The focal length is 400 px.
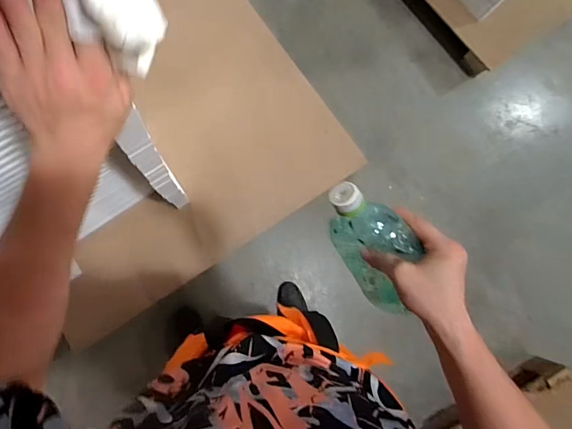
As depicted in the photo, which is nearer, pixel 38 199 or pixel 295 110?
pixel 38 199

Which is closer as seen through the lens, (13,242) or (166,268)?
(13,242)

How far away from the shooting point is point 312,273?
1.485 m

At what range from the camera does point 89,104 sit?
0.928 ft

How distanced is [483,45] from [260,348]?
159.1cm

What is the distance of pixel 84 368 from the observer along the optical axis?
124.7cm

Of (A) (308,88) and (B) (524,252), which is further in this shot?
(B) (524,252)

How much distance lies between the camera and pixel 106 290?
48.72 inches

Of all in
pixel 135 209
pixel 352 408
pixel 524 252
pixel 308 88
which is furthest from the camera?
pixel 524 252

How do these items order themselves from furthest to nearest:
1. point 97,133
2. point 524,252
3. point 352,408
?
point 524,252 > point 352,408 > point 97,133

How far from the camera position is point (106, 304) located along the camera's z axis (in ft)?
4.060

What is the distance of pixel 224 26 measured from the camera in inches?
54.03

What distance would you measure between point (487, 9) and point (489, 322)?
3.744 feet

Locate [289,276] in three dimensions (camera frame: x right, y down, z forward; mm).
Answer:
(-1, 214, 1494)

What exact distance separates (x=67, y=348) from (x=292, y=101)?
3.666ft

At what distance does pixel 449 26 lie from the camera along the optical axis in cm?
161.7

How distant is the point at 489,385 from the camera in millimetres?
438

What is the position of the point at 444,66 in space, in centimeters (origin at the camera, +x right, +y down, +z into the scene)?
(65.4, -63.3, 173.3)

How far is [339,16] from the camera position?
161.7 cm

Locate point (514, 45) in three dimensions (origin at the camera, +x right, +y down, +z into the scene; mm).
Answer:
(850, -649, 1581)

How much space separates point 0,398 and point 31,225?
0.418ft

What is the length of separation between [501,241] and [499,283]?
22.1 centimetres

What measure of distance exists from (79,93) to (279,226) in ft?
4.002
